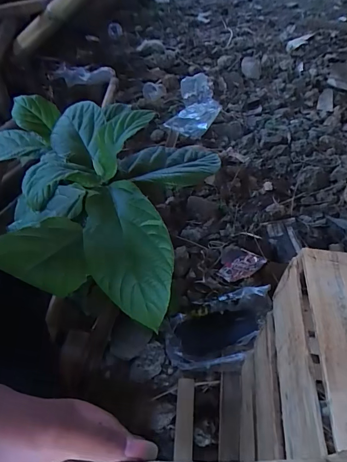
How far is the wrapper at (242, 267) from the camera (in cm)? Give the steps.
Opposite edges: (224, 279), (262, 257)
Physical span ~ 10.9 cm
Span in pixels = sqrt((262 - 224)**2 + (279 - 257)**2) = 44 px
Focal length ~ 360 px
Depth = focal length * physical span / span in pixels = 360 * 10.9 / 44 = 89.2 cm
